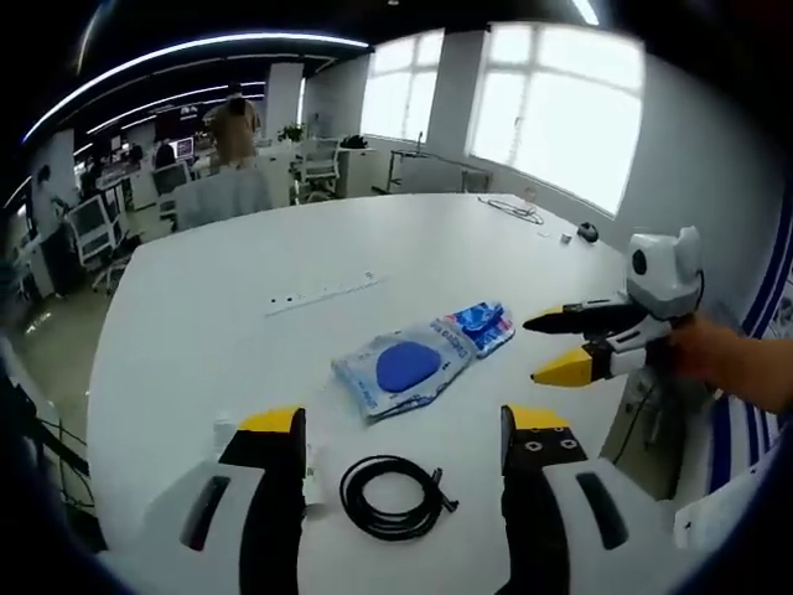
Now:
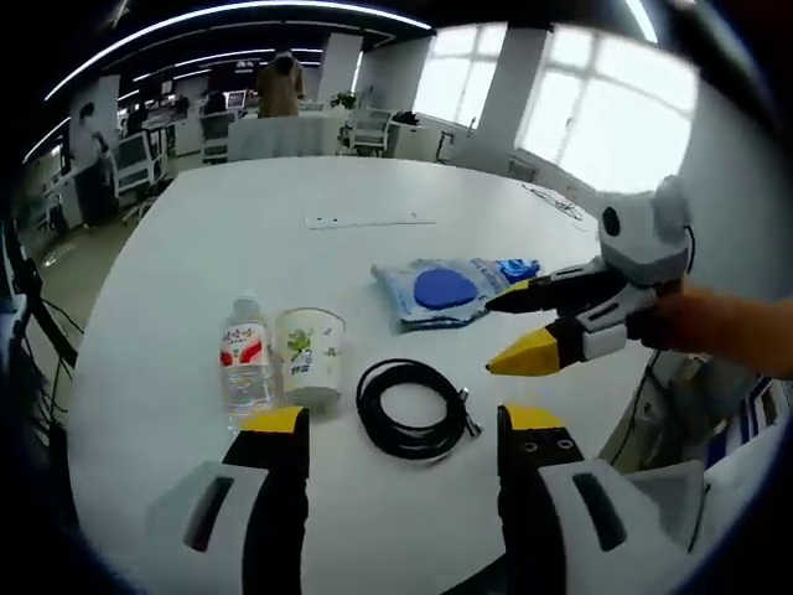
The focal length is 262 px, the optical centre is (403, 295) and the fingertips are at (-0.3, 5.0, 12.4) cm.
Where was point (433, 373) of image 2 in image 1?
[405, 463]
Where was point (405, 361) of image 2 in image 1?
[378, 457]
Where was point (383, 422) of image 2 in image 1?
[367, 512]
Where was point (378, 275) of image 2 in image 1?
[337, 370]
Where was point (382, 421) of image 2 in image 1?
[366, 512]
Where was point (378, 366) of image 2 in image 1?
[355, 466]
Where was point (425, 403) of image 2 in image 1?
[403, 490]
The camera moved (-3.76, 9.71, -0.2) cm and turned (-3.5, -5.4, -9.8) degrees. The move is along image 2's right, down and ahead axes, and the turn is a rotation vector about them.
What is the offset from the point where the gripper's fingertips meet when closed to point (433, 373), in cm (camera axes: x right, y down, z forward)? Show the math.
In image 1: (405, 463)
Lens distortion: too large to triangulate
Depth ~ 27.7 cm
Right of the camera ~ 3.2 cm
Down from the camera ~ 8.6 cm
Offset = (right, down, depth) - fingertips = (3.2, 8.6, 27.7) - (-0.3, 5.0, 12.4) = (3.5, 3.6, 15.3) cm
Would the fingertips close on that exact spot? no
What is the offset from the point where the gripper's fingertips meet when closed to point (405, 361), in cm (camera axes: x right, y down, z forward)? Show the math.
In image 1: (378, 457)
Lens distortion: too large to triangulate
Depth ~ 28.0 cm
Right of the camera = (x - centre x) * depth / focal length = (405 - 403) * 28.0 / 262 = 0.2 cm
Down from the camera = (y - centre y) * depth / focal length = (361 - 295) * 28.0 / 262 = 7.1 cm
Offset = (right, down, depth) - fingertips = (0.2, 7.1, 28.0) - (-0.3, 5.0, 12.4) = (0.5, 2.1, 15.6) cm
Would the fingertips close on that exact spot? no
